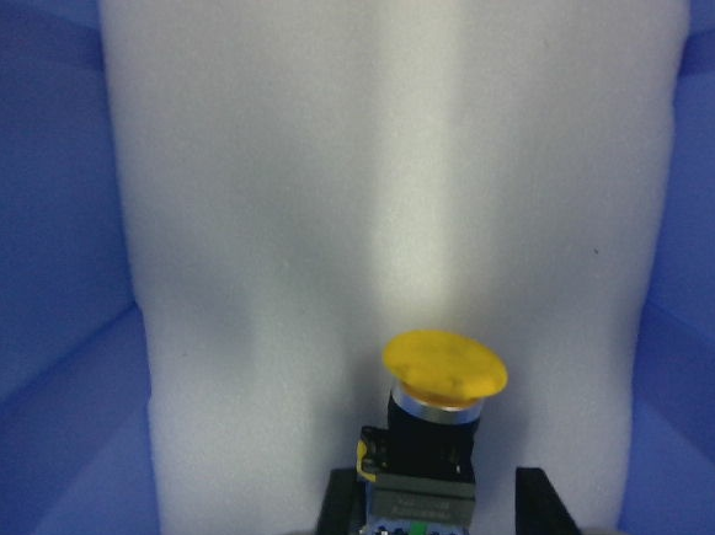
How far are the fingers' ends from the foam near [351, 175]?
101mm.

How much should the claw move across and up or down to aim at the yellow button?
4mm right / 33mm up.

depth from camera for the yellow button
174mm.

